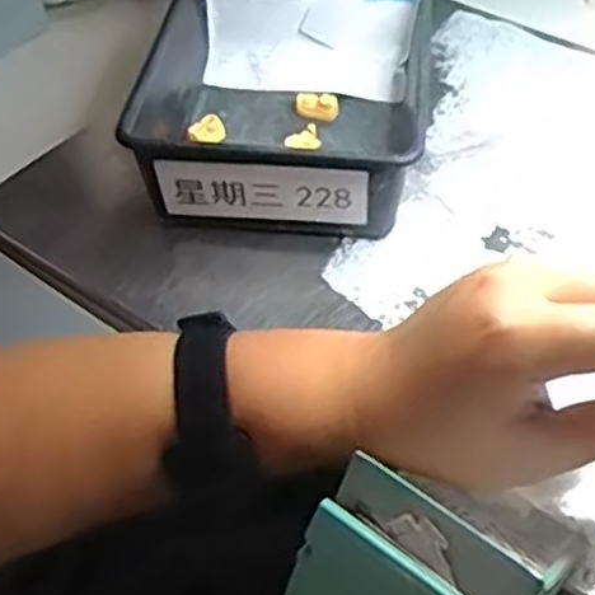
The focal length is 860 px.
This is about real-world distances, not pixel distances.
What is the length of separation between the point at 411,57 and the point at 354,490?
1.117 ft

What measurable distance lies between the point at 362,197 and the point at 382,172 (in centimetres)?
2.0

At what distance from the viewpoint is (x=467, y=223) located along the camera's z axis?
483 millimetres

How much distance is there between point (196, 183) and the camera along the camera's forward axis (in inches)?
17.89

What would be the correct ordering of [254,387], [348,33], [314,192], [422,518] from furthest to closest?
[348,33] → [314,192] → [254,387] → [422,518]

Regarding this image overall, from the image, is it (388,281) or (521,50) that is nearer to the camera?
(388,281)

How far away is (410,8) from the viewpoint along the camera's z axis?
0.542 metres

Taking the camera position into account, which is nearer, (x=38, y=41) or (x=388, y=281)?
(x=388, y=281)

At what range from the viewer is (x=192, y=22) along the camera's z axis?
0.557 meters

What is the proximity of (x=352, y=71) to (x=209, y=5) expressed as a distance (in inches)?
4.08

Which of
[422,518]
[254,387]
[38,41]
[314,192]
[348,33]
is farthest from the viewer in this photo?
[38,41]

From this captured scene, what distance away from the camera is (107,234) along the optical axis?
0.494 metres

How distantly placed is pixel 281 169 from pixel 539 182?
168 mm

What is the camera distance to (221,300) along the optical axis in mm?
452

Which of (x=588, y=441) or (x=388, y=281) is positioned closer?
(x=588, y=441)

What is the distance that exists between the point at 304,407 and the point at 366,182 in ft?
0.480

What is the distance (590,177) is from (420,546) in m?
0.302

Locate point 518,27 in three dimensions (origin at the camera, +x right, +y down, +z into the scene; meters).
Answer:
(0.165, -0.201, 0.631)

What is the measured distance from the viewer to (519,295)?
12.11 inches

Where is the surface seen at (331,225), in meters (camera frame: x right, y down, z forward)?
(0.019, -0.039, 0.470)

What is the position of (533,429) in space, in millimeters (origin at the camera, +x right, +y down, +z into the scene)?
(87, 48, 314)

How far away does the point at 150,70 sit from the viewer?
1.572ft

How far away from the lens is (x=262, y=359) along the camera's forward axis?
0.355 meters
